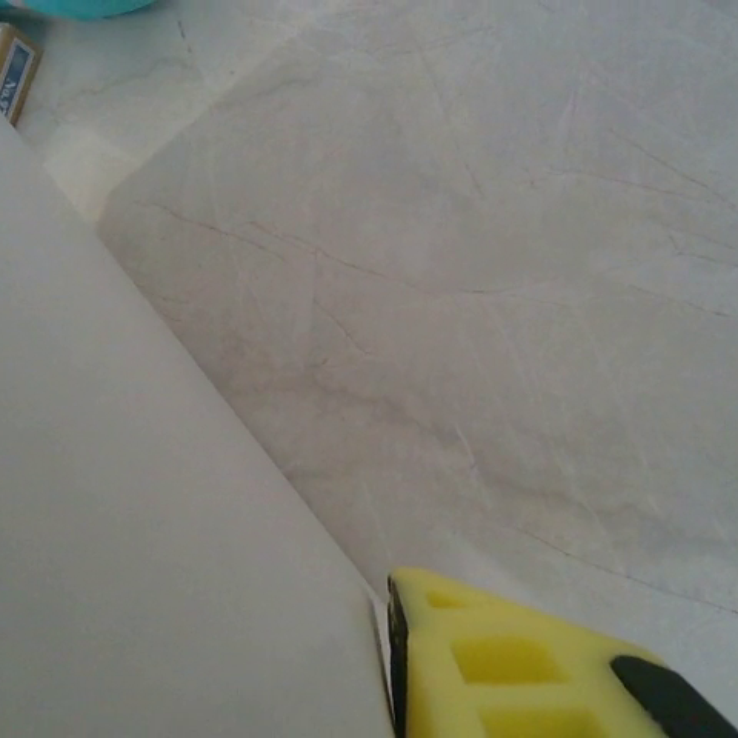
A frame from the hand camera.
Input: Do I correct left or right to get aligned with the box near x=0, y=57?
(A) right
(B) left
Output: B
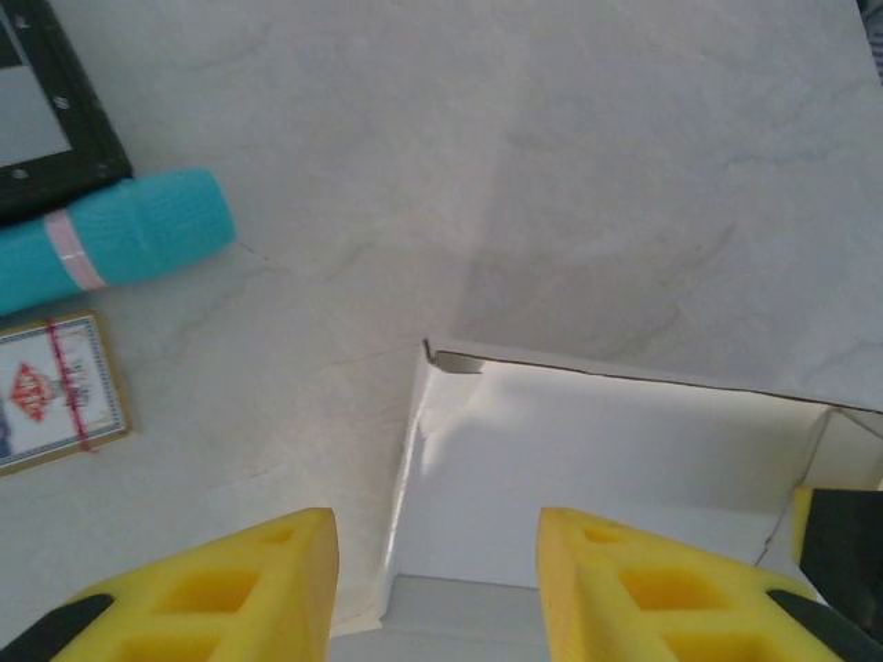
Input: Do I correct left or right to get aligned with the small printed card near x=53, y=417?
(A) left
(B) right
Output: A
